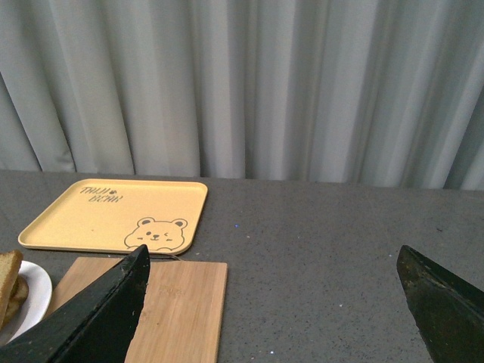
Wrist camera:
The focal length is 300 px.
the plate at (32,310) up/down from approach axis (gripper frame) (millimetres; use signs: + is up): -269
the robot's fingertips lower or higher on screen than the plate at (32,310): higher
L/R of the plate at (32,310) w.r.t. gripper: left
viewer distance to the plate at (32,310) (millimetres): 391
